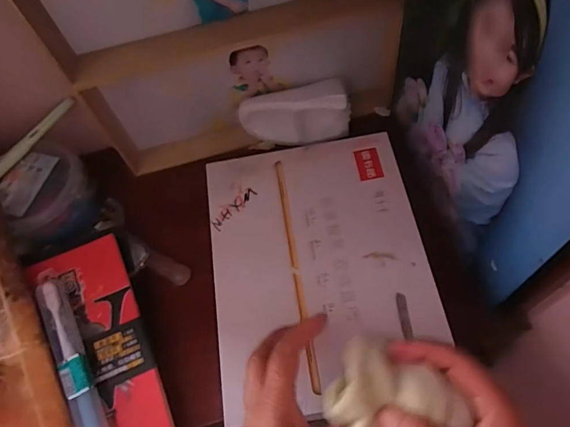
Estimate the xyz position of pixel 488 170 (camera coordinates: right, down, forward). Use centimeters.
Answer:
(17.9, -3.8, 38.7)

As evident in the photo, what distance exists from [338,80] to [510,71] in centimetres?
27.0

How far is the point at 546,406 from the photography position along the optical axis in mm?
456

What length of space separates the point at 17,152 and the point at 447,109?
478 mm

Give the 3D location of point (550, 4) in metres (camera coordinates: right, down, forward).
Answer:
(0.156, -0.123, 0.259)

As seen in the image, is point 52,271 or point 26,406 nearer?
point 26,406

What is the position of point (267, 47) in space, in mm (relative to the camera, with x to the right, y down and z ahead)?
(-20, -193, 522)

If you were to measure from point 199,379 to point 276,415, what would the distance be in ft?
0.77

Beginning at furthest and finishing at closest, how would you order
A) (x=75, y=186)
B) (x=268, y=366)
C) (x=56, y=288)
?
(x=75, y=186) > (x=56, y=288) > (x=268, y=366)

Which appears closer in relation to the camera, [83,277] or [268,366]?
[268,366]

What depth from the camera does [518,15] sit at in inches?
11.38

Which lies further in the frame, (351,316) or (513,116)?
(351,316)

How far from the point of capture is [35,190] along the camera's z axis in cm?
51.2

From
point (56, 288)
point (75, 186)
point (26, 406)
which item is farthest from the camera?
point (75, 186)

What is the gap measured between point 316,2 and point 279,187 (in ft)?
0.66

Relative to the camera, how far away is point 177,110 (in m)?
0.57

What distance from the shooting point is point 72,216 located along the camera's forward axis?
1.748 ft

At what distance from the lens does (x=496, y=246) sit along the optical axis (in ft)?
1.35

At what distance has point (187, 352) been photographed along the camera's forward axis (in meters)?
0.51

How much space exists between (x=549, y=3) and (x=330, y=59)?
0.31 meters

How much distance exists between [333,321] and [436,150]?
223mm

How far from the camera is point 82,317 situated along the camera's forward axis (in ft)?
1.54

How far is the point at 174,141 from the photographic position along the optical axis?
60.9 centimetres
